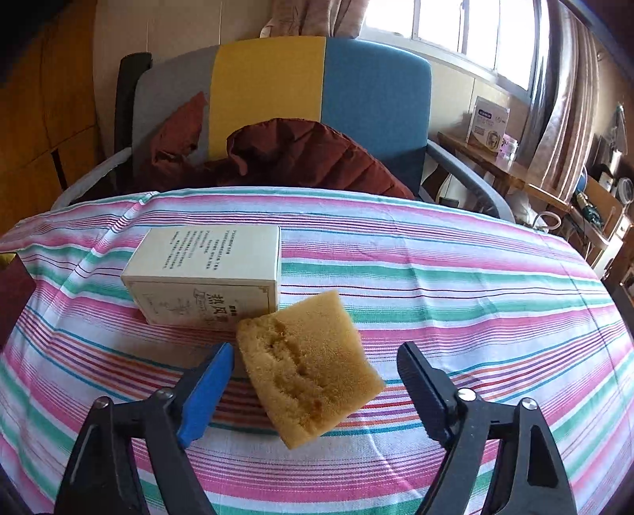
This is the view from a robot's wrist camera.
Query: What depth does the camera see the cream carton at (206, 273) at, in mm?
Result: Roughly 118 mm from the viewpoint.
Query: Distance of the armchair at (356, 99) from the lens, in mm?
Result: Somewhere near 617 mm.
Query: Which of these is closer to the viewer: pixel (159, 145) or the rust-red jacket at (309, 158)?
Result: the rust-red jacket at (309, 158)
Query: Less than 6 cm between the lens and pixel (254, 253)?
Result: no
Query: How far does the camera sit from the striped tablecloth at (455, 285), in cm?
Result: The depth is 19.8 cm.
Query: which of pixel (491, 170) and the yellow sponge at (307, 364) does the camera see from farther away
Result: I'd go with pixel (491, 170).
